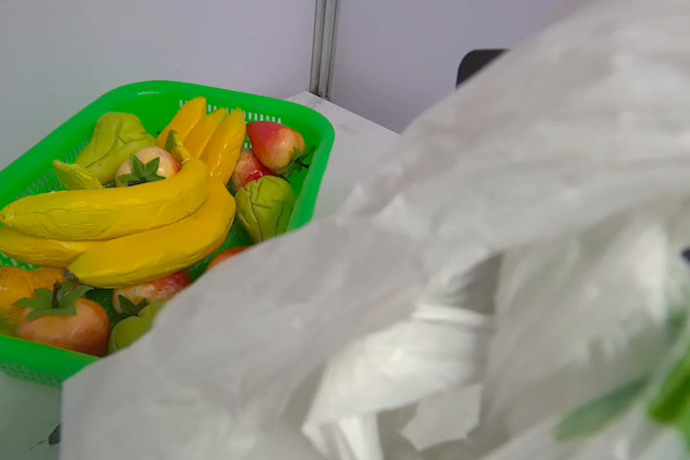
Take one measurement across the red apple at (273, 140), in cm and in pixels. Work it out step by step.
True size ≈ 6.1 cm
Edges: (256, 122), (292, 161)
Size in the image = √((292 - 256)² + (161 - 122)²) = 53 px
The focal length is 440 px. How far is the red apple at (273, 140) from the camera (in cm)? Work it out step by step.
Depth = focal length · true size / size in the image = 440 · 6.1 / 53 = 50.6 cm
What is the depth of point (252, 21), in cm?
66.4
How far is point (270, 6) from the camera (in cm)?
67.8
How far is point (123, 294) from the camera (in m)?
0.351
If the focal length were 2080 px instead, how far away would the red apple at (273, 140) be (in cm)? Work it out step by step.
Depth = focal length · true size / size in the image = 2080 · 6.1 / 53 = 239.4 cm
